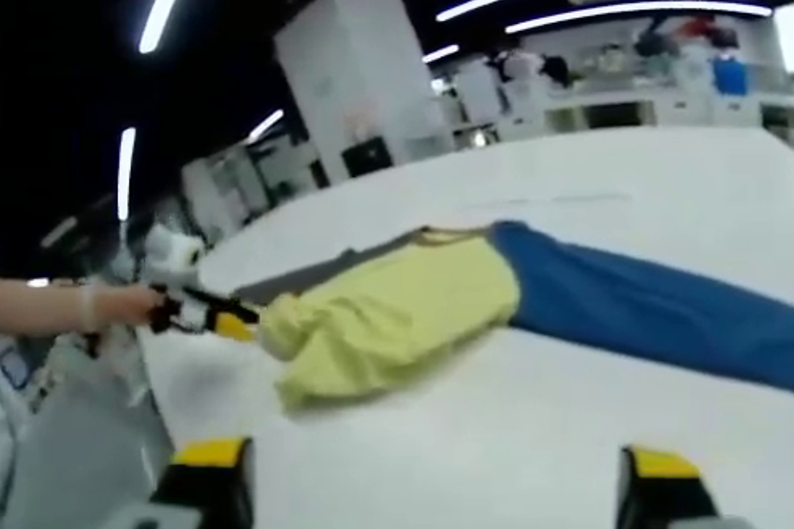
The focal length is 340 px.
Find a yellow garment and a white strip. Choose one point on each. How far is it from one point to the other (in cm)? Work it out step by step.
Yellow garment: at (370, 329), depth: about 29.9 cm
White strip: at (560, 20), depth: about 421.9 cm
Gap across the image: about 523.8 cm
Depth gap = 421.9 - 29.9 = 392.0 cm
Distance = sqrt(gap across the image^2 + depth gap^2) = sqrt(523.8^2 + 392.0^2) = 654.2 cm
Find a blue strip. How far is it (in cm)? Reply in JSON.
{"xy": [625, 305], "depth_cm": 24.8}
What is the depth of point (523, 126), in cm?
218.8
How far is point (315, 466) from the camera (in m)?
0.215
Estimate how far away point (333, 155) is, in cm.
313.3
